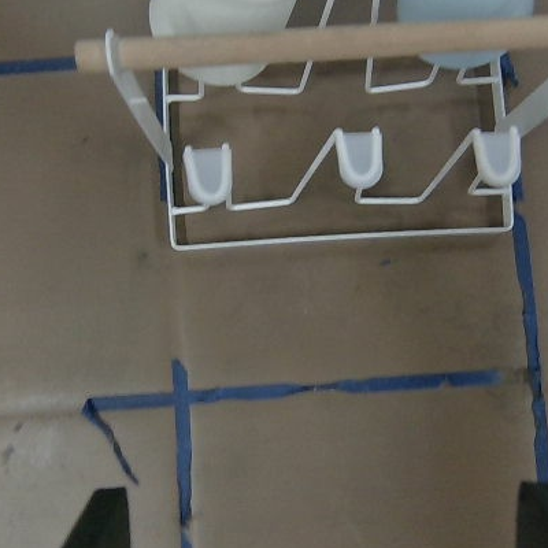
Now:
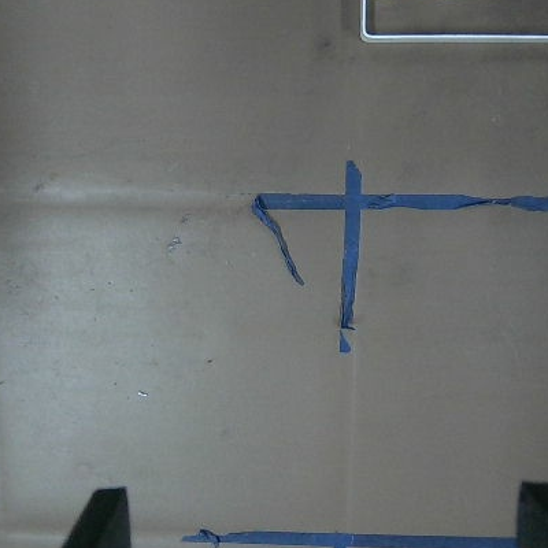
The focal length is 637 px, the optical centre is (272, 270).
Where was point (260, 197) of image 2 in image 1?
[91, 400]
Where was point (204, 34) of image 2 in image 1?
[31, 253]
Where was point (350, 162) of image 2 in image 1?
[175, 360]
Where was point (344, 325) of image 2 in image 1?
[183, 523]
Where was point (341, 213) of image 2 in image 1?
[171, 409]
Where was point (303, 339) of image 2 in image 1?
[143, 541]
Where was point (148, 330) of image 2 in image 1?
out of view
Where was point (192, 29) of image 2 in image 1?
[20, 249]
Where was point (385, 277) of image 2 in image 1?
[220, 470]
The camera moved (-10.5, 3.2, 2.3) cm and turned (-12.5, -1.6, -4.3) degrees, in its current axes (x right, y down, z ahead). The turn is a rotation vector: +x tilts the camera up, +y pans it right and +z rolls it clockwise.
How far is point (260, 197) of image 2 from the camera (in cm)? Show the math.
Match in image 1: (91, 400)
Lens distortion: small
Without the rotation = (91, 400) rotated by (12.5, 1.6, 4.3) degrees = (109, 246)
Parallax in x = 109 - 260 = -151 px
Pixels from centre = 109 - 272 = -163 px
Depth = (focal length · move right - pixels from centre · move ahead) / parallax = (637 · (-10.5) - (-163) · 2.3) / (-151) = (-6688.5 - (-374.9)) / (-151) = -6313.6 / (-151) = 41.8 cm
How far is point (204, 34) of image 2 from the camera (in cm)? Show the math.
Match in image 1: (31, 253)
Lens distortion: small
Without the rotation = (31, 253) rotated by (12.5, 1.6, 4.3) degrees = (51, 94)
Parallax in x = 51 - 204 = -153 px
Pixels from centre = 51 - 272 = -221 px
Depth = (focal length · move right - pixels from centre · move ahead) / parallax = (637 · (-10.5) - (-221) · 2.3) / (-153) = (-6688.5 - (-508.3)) / (-153) = -6180.2 / (-153) = 40.4 cm
